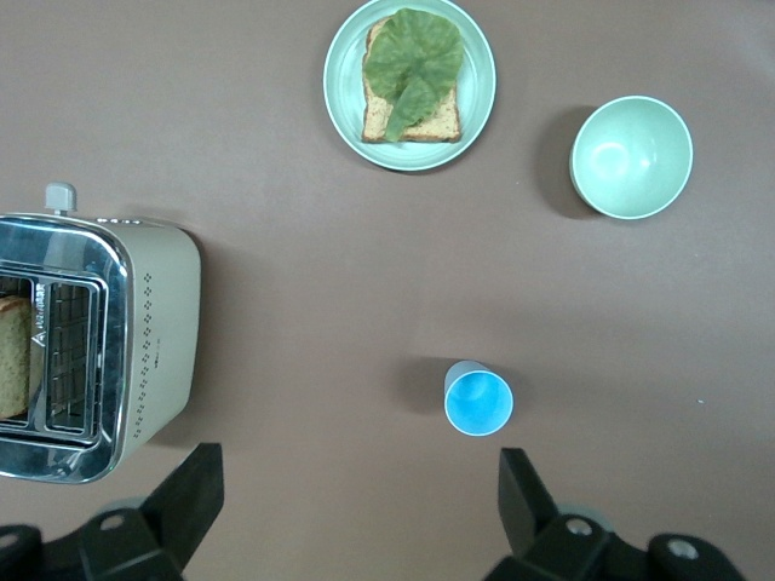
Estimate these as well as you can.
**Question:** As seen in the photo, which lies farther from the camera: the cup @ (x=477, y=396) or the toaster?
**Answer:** The cup

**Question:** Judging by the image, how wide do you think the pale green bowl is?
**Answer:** 0.133 meters

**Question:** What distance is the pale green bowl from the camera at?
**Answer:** 0.562 meters

